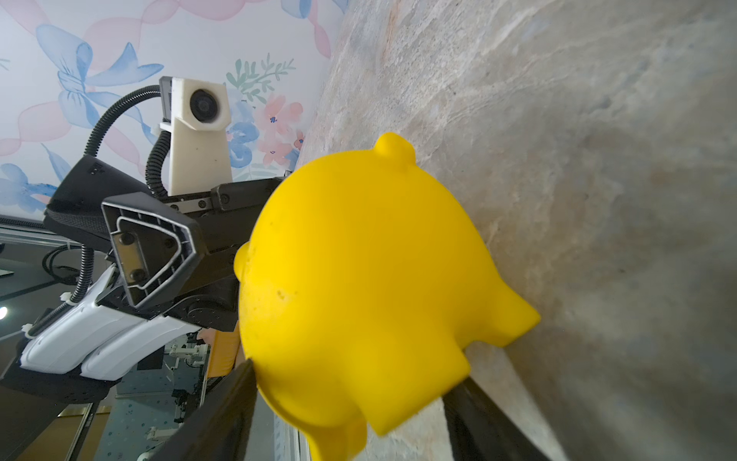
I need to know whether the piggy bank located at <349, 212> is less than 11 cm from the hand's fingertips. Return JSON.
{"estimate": true}

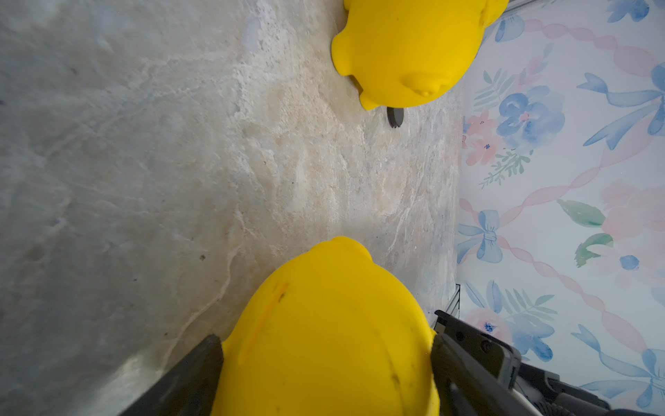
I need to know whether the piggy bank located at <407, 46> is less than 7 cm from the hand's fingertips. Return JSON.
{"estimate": false}

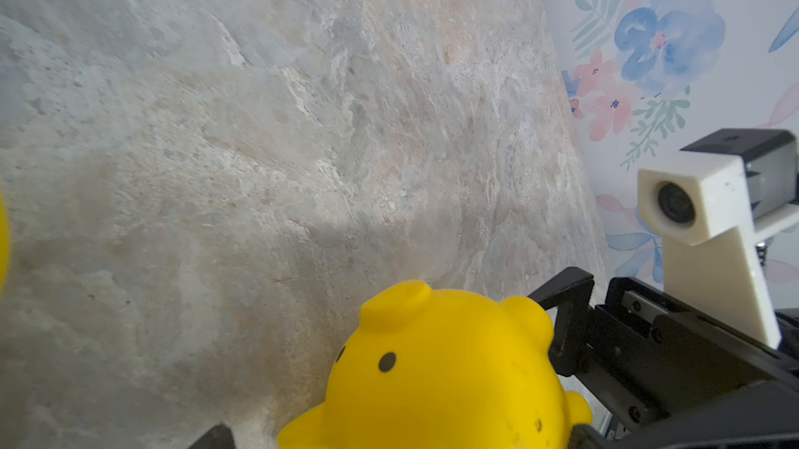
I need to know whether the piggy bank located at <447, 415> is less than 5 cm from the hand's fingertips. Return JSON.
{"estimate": true}

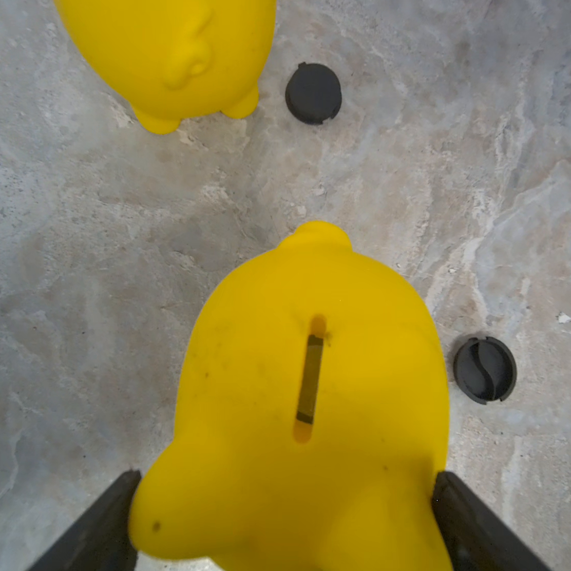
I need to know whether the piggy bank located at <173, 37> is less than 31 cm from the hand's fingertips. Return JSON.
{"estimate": true}

